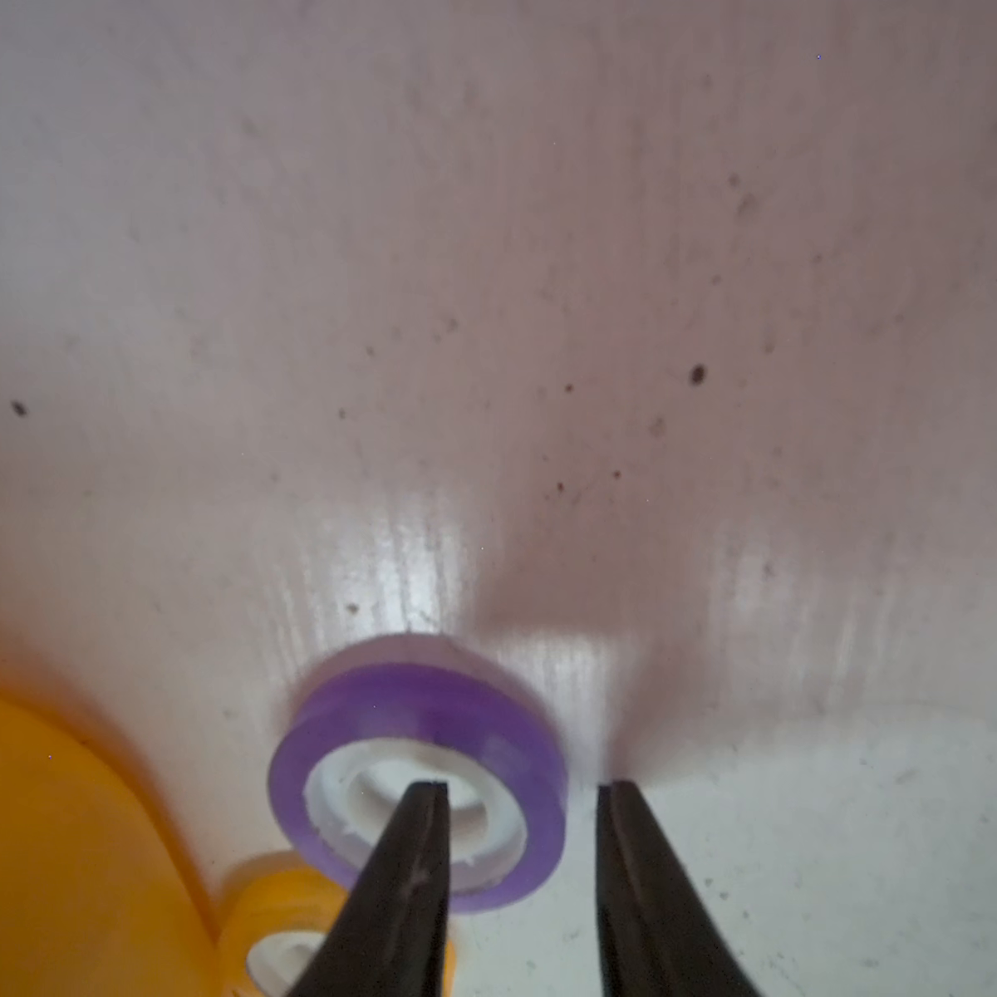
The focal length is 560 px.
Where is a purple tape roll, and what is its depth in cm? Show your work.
Pixel: (419, 717)
Edge pixels: (276, 752), (563, 815)
Span in the image = sqrt((563 - 276)^2 + (815 - 752)^2) = 294 px
Real span ≈ 5.2 cm
Depth = focal length * real span / span in the image = 560 * 5.2 / 294 = 9.9 cm
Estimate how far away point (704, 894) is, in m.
0.11
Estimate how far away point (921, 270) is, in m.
0.06
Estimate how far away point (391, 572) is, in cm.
8.7
